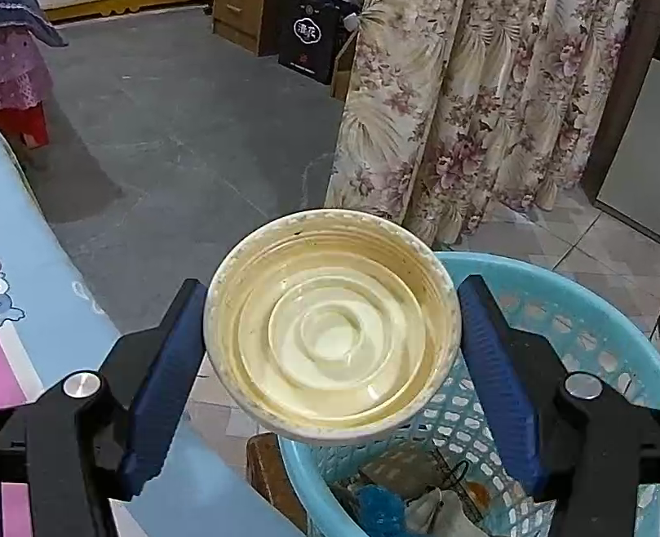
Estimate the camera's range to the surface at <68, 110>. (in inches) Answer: 54.9 inches.
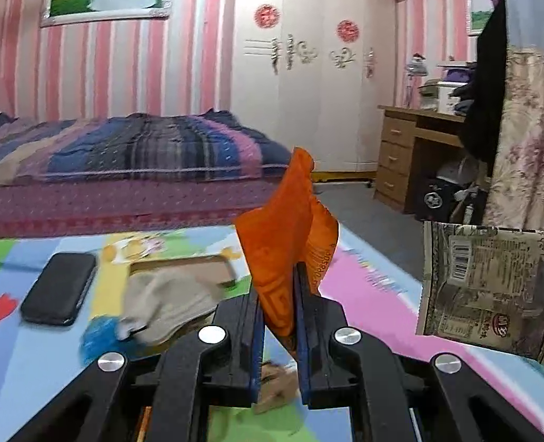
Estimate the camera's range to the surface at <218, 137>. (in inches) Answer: 53.5 inches.
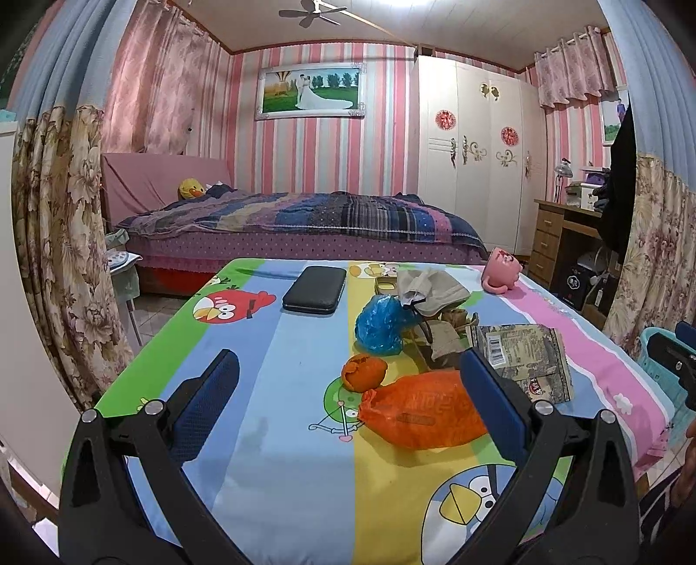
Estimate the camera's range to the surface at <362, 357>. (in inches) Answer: 9.9 inches.
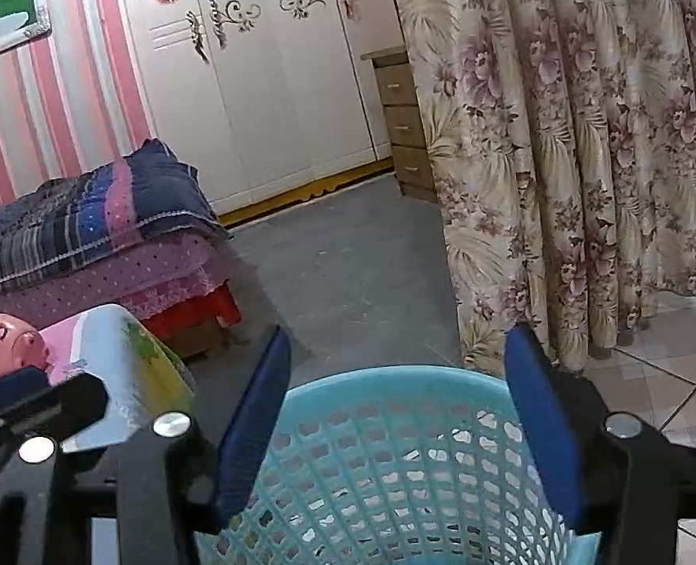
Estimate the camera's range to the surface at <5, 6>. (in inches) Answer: 84.9 inches.
